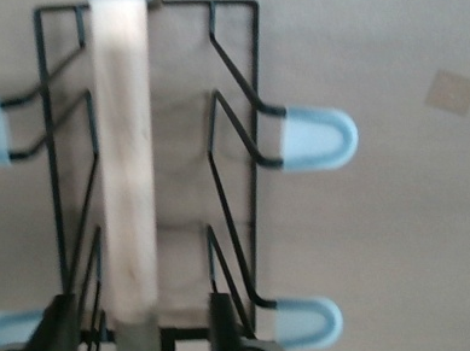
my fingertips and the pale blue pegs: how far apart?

About 3.4 inches

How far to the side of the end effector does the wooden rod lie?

0.2 inches left

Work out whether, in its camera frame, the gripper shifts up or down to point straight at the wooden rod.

Up

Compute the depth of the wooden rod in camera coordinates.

About 5.9 inches

